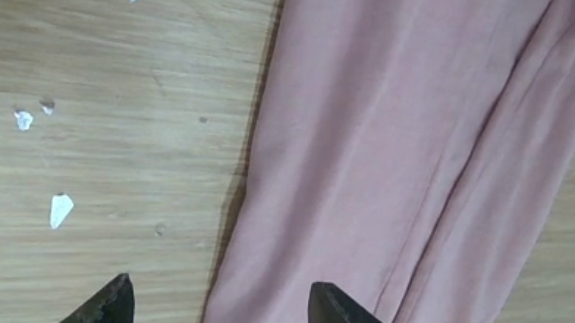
**Question:** from the fingertips, is the pink cloth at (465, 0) under 48 centimetres away
[a] No
[b] Yes
**Answer:** b

